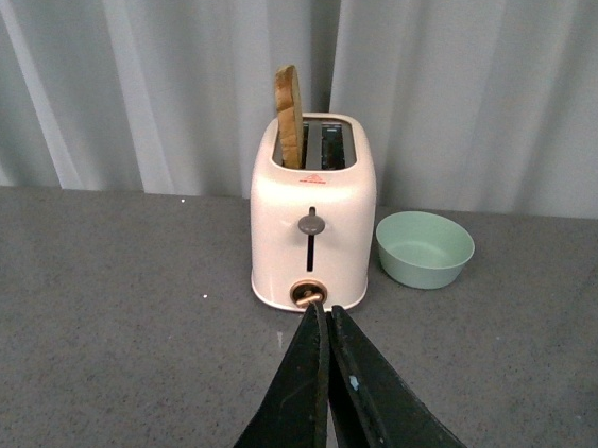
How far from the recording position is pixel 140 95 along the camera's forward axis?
60.0 centimetres

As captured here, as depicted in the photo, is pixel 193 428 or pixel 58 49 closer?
pixel 193 428

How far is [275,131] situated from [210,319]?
0.234m

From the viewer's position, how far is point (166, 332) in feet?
1.495

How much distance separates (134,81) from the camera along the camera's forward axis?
0.590 meters

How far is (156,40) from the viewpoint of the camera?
55.9 cm

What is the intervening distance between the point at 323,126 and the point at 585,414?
0.410 meters

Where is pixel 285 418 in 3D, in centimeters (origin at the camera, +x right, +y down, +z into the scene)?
(-0.2, 3.0, 6.4)

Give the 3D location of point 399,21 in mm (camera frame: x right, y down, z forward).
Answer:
(127, -256, 541)

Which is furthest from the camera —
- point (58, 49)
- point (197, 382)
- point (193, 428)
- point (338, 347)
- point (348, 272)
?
point (58, 49)

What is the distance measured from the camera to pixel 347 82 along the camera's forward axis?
57.4 cm

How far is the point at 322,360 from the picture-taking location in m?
0.077

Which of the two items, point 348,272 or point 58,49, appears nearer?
point 348,272

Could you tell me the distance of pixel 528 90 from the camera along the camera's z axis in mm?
577

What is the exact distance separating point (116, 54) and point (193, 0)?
0.131m

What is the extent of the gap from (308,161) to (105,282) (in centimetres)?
29.6

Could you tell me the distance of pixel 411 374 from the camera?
418mm

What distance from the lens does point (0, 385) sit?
0.392 metres

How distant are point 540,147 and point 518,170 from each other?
1.69 inches

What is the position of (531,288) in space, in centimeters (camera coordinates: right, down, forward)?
(29.0, 8.0, 53.4)

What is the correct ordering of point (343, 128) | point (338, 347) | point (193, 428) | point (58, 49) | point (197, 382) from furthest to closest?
point (58, 49) → point (343, 128) → point (197, 382) → point (193, 428) → point (338, 347)

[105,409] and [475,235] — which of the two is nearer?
[105,409]

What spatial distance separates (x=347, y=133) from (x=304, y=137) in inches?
2.14
